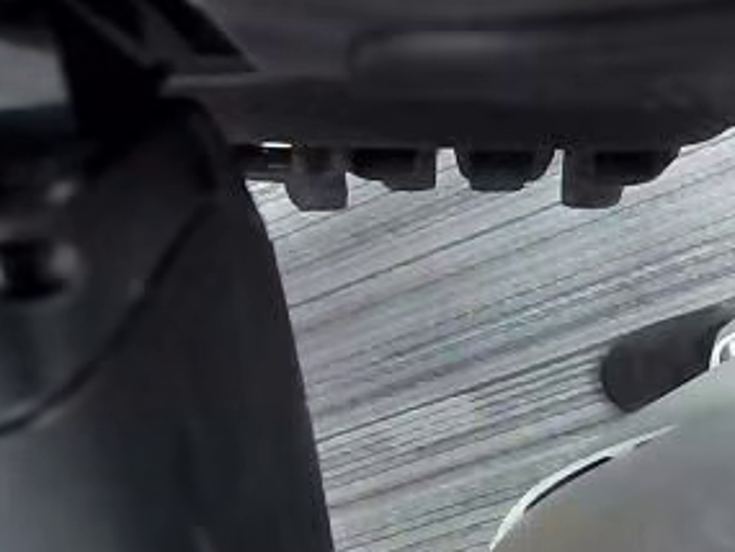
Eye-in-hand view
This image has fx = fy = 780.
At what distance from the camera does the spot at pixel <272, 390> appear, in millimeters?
66
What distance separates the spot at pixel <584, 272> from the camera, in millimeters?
591
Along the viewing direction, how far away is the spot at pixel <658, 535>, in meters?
0.070
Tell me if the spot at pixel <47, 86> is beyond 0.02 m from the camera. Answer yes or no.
yes
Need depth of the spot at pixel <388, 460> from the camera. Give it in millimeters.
629
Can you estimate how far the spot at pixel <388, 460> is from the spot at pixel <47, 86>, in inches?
23.7
